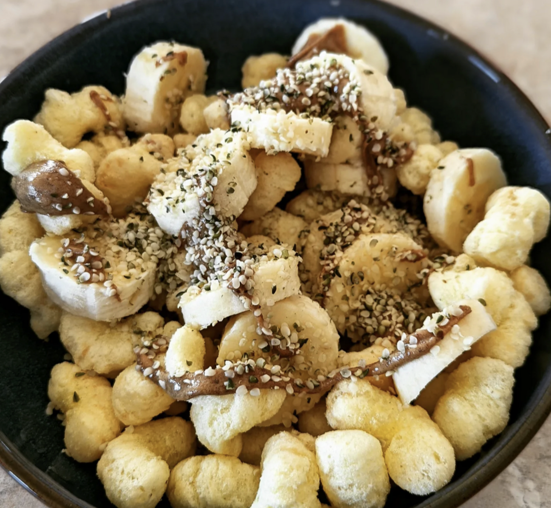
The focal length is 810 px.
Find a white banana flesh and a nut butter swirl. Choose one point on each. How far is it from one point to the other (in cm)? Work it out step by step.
White banana flesh: pixel (93, 291), depth ≈ 20.6 cm
Nut butter swirl: pixel (289, 382), depth ≈ 20.0 cm
Offset in the image plane ≈ 5.4 cm
Depth offset = 20.6 − 20.0 = 0.6 cm
Distance = √(offset in the image plane² + depth offset²) = √(5.4² + 0.6²) = 5.4 cm
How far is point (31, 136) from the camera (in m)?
0.213
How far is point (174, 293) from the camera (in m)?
0.220
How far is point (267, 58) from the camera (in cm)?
26.9
